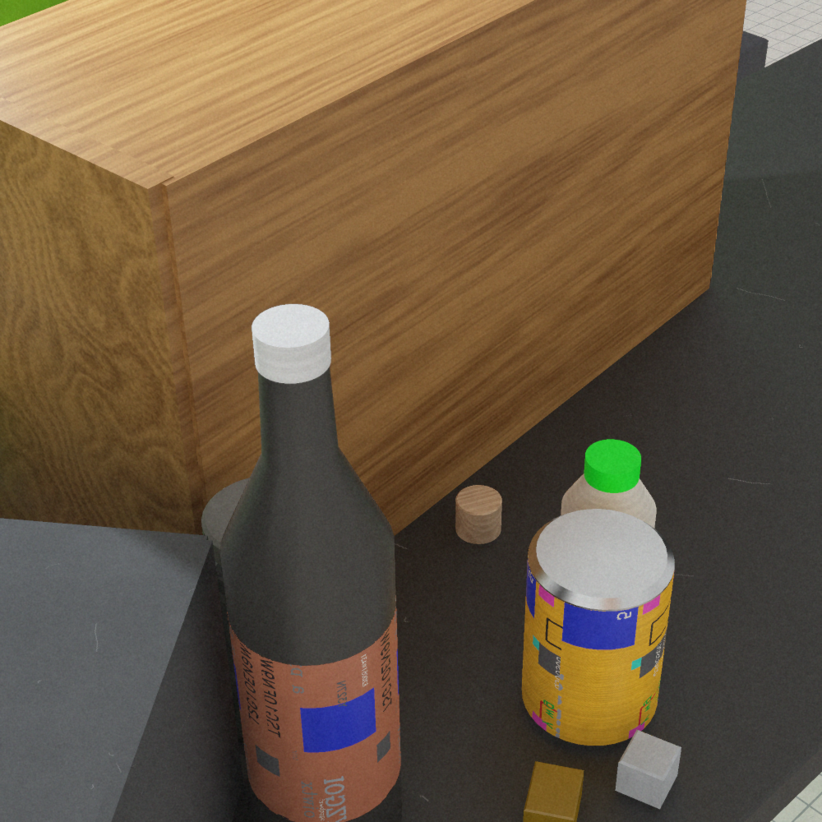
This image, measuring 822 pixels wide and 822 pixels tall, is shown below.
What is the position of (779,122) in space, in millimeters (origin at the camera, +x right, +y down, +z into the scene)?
(338, -264, 1363)

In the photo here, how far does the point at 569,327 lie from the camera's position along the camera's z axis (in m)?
0.995

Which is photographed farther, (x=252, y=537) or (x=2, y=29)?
(x=2, y=29)

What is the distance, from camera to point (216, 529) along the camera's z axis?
71.9 cm

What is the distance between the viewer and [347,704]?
0.659 metres

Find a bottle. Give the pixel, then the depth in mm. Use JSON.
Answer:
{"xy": [311, 600], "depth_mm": 617}

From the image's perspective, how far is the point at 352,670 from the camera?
0.648 metres

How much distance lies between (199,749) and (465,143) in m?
0.356

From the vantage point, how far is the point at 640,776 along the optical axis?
2.464ft

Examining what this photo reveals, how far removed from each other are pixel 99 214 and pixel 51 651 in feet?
0.665

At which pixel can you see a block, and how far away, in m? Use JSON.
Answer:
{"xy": [553, 794], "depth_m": 0.741}

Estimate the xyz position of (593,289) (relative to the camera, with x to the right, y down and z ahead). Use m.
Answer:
(0.123, -0.082, 1.000)

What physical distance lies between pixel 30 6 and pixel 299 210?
0.541 metres

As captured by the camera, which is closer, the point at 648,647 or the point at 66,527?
the point at 66,527

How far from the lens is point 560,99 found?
2.867 ft

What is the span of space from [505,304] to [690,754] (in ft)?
0.967

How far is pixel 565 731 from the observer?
785 mm

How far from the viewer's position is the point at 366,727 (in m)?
0.675

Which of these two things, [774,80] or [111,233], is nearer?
[111,233]
